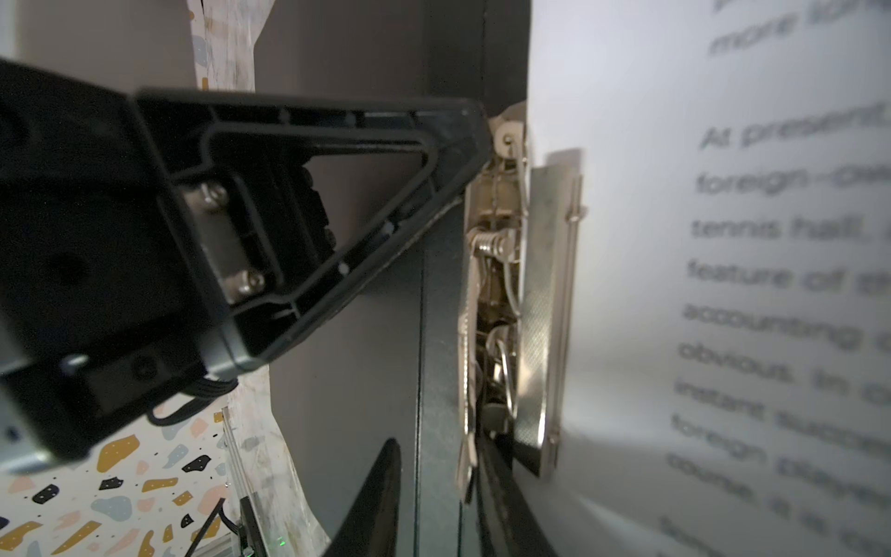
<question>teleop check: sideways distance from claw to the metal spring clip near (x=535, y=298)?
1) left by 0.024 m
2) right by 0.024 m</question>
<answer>2</answer>
